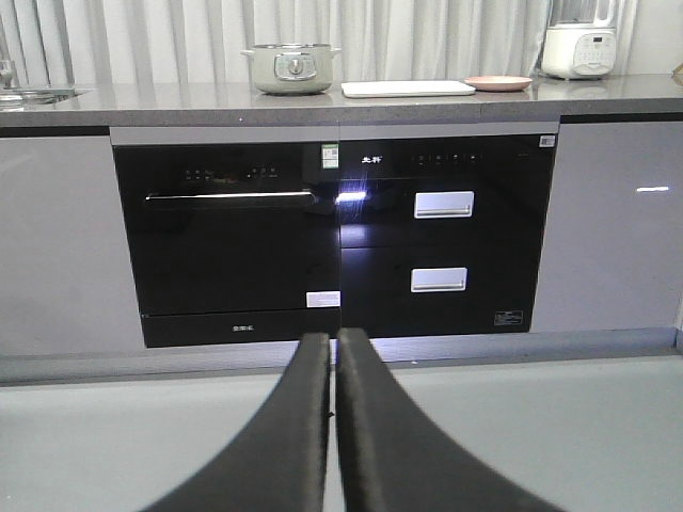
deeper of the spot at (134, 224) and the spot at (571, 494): the spot at (134, 224)
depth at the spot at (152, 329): 1.6 meters
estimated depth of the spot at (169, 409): 1.5 meters
